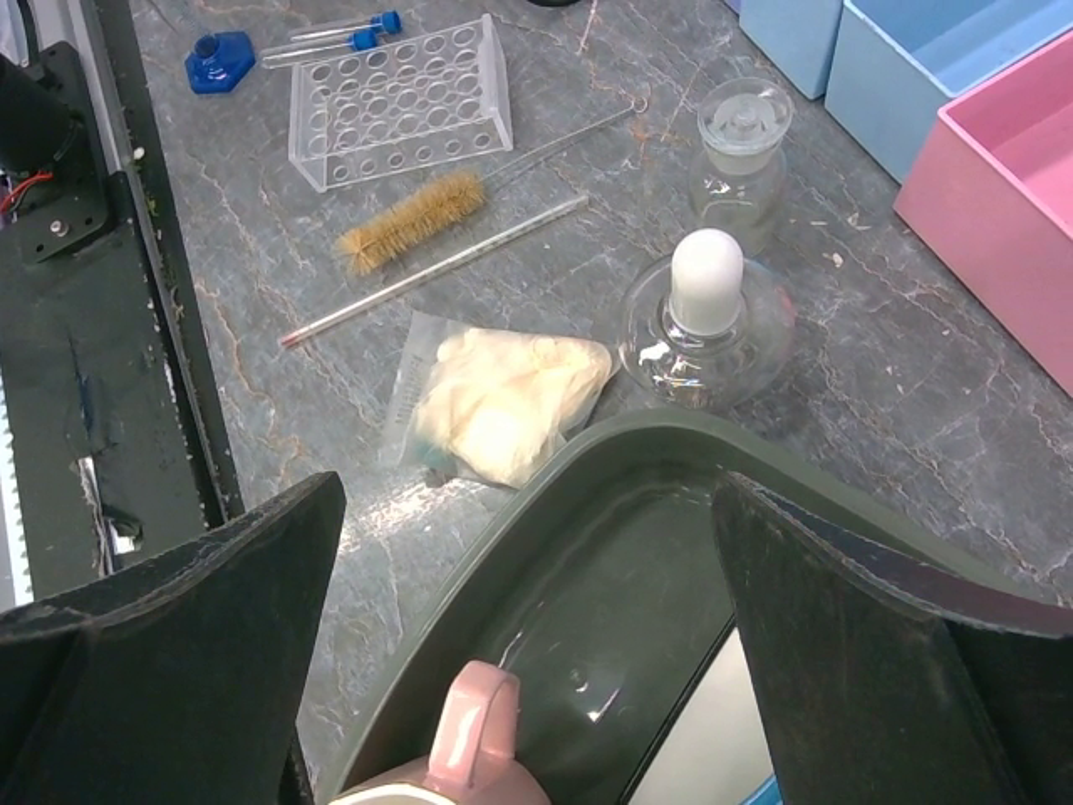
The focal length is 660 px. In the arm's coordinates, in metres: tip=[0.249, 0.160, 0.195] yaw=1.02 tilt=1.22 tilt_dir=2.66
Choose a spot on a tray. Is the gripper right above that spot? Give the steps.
Tray: pixel (590, 587)
Where the gripper would land: (599, 570)
Offset right in the image: about -0.005 m
Offset up in the image: about -0.008 m
Image right, in the arm's axes = (cos(yaw), sin(yaw)) = (cos(1.02), sin(1.02)) = (0.523, 0.852)
Image up, in the arm's axes = (-sin(yaw), cos(yaw)) = (-0.852, 0.523)
Move = offset right * image right + offset up * image up = -0.005 * (0.523, 0.852) + (-0.008) * (-0.852, 0.523) = (0.004, -0.008) m
New position = tip + move = (0.249, 0.160) + (0.004, -0.008) = (0.253, 0.152) m
Distance to move = sqrt(0.004^2 + (-0.008)^2) = 0.009 m
Lined up (within 0.02 m)? 0.009 < 0.02, so yes
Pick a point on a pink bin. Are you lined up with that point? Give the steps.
Pink bin: pixel (984, 197)
Where the gripper would land: (599, 570)
Offset right in the image: about 0.174 m
Offset up in the image: about 0.140 m
Image right, in the arm's axes = (cos(yaw), sin(yaw)) = (cos(1.02), sin(1.02)) = (0.523, 0.852)
Image up, in the arm's axes = (-sin(yaw), cos(yaw)) = (-0.852, 0.523)
Move = offset right * image right + offset up * image up = 0.174 * (0.523, 0.852) + 0.140 * (-0.852, 0.523) = (-0.028, 0.221) m
New position = tip + move = (0.249, 0.160) + (-0.028, 0.221) = (0.221, 0.381) m
Distance to move = sqrt((-0.028)^2 + 0.221^2) = 0.223 m
Lined up (within 0.02 m)? 0.223 >= 0.02, so no
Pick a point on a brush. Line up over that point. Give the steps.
Brush: pixel (453, 197)
Where the gripper would land: (599, 570)
Offset right in the image: about -0.074 m
Offset up in the image: about 0.213 m
Image right, in the arm's axes = (cos(yaw), sin(yaw)) = (cos(1.02), sin(1.02)) = (0.523, 0.852)
Image up, in the arm's axes = (-sin(yaw), cos(yaw)) = (-0.852, 0.523)
Move = offset right * image right + offset up * image up = -0.074 * (0.523, 0.852) + 0.213 * (-0.852, 0.523) = (-0.220, 0.048) m
New position = tip + move = (0.249, 0.160) + (-0.220, 0.048) = (0.029, 0.208) m
Distance to move = sqrt((-0.220)^2 + 0.048^2) = 0.225 m
Lined up already (within 0.02 m)? 0.225 >= 0.02, so no
